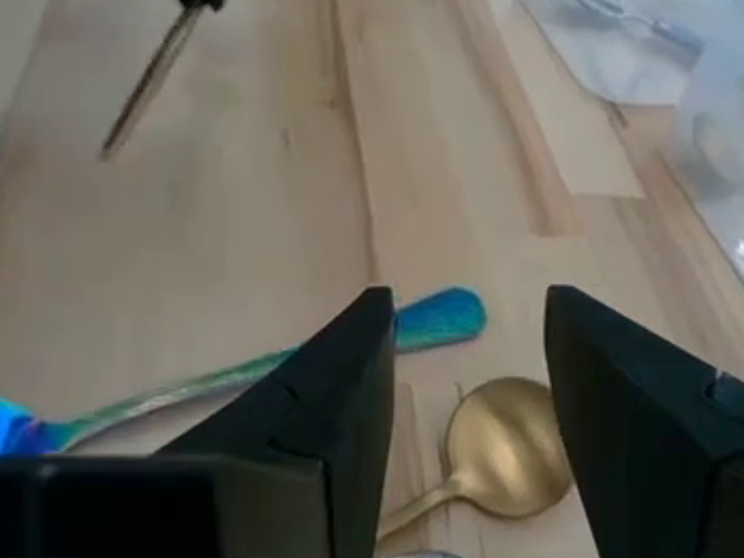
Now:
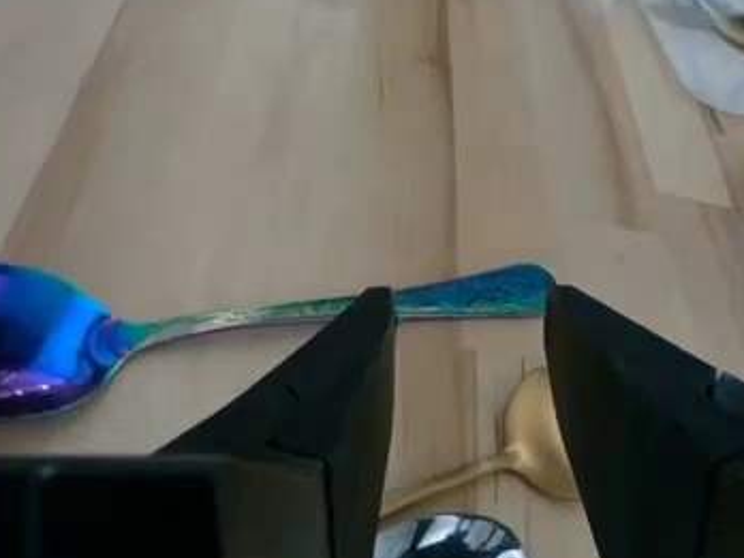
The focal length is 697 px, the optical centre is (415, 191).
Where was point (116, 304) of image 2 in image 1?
[38, 405]
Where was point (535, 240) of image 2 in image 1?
[459, 263]
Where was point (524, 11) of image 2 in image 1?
[421, 40]
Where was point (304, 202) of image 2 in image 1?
[221, 266]
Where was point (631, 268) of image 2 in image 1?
[554, 274]
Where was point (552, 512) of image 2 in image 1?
[508, 534]
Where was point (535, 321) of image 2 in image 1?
[466, 344]
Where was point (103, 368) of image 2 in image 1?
hidden
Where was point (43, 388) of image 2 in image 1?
out of view
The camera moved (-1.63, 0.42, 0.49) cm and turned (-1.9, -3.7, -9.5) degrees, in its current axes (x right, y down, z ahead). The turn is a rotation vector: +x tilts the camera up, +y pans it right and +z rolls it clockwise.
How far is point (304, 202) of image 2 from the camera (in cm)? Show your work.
Same point in image 1: (221, 266)
Lens distortion: small
Corrected for the turn = (221, 266) rotated by (1.9, 3.7, 9.5) degrees = (261, 213)
Parallax in x = 261 - 304 = -43 px
Pixels from centre = 261 - 415 = -154 px
Depth = (focal length * move right - pixels from centre * move ahead) / parallax = (697 * (-1.63) - (-154) * 0.49) / (-43) = (-1136.11 - (-75.46)) / (-43) = -1060.65 / (-43) = 24.7 cm
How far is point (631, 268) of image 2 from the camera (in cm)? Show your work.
Same point in image 1: (554, 274)
Lens distortion: small
Corrected for the turn = (554, 274) rotated by (1.9, 3.7, 9.5) degrees = (587, 278)
Parallax in x = 587 - 631 = -44 px
Pixels from centre = 587 - 415 = 172 px
Depth = (focal length * move right - pixels from centre * move ahead) / parallax = (697 * (-1.63) - 172 * 0.49) / (-44) = (-1136.11 - 84.28) / (-44) = -1220.39 / (-44) = 27.7 cm
